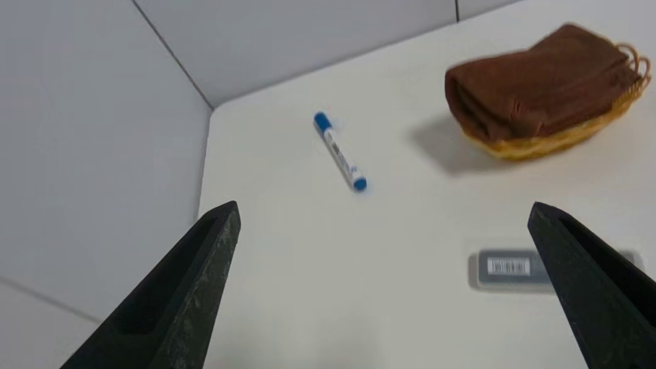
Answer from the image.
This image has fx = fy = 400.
For a person standing where the camera is and facing the same way, which hand, right or left, is nearer to the cloth located at 525,93?
a) left b) right
Answer:
b) right
Turned upside down by a half turn, would the image show the cloth located at 525,93 in its left half?
a) no b) yes
Answer:
b) yes
To get rid of the part of the basket located at 517,149 with a single half-width crop, which side should I cut away, left or right?
a) right b) left
Answer:
a) right
If someone accidentally deleted half the image and the part of the basket located at 517,149 survived, which half went, left or right?
a) right b) left
Answer:
b) left
